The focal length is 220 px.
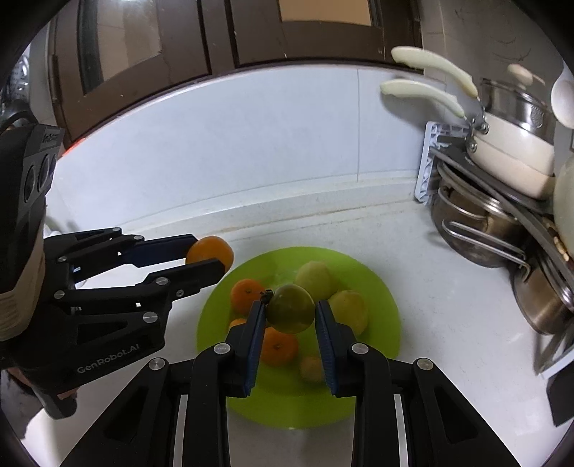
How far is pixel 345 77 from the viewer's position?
24.9cm

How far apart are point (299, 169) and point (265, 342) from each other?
0.269 metres

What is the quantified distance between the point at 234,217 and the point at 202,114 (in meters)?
0.181

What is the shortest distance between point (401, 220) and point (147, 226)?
0.468 metres

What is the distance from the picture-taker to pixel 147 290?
0.303 ft

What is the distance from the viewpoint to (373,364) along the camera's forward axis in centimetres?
6.3

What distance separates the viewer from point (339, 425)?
154 millimetres

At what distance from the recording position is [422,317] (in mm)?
224

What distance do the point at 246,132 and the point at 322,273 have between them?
22.8 centimetres

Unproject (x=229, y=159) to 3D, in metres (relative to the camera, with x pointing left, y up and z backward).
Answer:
(0.095, 0.134, -0.315)

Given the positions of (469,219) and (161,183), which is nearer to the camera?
(469,219)

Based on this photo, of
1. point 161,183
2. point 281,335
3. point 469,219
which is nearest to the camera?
point 281,335

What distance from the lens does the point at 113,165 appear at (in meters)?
0.269

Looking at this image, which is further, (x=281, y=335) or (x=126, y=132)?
(x=126, y=132)

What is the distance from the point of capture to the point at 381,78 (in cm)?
24.9

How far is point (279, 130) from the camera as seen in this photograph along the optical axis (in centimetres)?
29.7

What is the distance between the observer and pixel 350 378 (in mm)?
62

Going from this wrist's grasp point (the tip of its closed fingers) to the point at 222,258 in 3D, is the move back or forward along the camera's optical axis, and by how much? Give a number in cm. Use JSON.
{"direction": "forward", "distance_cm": 2.6}

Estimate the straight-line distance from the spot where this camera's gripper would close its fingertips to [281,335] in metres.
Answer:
0.077

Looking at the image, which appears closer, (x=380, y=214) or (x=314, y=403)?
(x=314, y=403)

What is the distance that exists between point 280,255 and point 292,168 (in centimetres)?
14.6

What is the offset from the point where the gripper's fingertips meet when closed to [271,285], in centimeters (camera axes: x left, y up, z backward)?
(2.6, -1.3, -15.1)

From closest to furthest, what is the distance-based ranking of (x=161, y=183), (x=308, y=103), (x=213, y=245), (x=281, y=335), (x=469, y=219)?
(x=213, y=245), (x=281, y=335), (x=469, y=219), (x=308, y=103), (x=161, y=183)

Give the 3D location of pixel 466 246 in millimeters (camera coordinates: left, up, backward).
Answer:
(-271, 0, -261)

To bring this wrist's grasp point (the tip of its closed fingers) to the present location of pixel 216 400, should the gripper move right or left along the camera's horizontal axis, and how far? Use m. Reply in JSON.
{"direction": "left", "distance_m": 0.022}

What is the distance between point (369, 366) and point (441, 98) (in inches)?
13.41

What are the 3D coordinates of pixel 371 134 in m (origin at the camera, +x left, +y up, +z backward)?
(-0.135, 0.185, -0.317)
